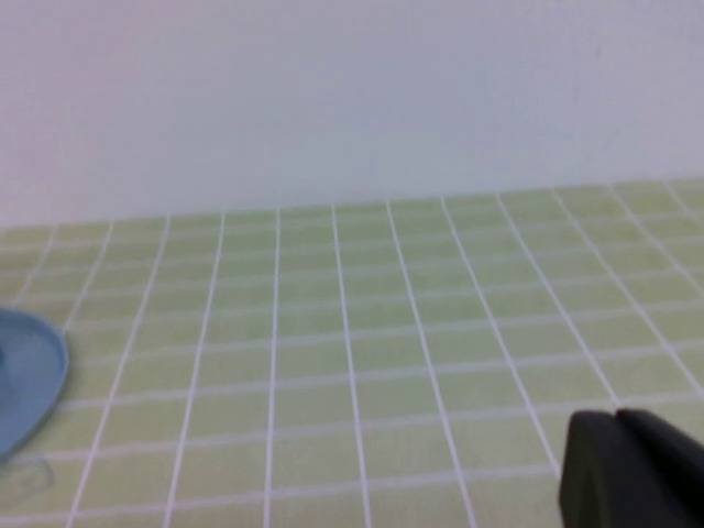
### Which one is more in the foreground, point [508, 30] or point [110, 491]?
Closer: point [110, 491]

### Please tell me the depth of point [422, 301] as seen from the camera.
Estimated at 47.5 cm.

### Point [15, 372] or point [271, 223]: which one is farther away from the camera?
Point [271, 223] is more distant.

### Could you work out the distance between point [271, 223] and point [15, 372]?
roughly 23.8 cm

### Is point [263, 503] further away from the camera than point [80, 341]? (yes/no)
no

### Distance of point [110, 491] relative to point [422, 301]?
Estimated: 23.7 cm.

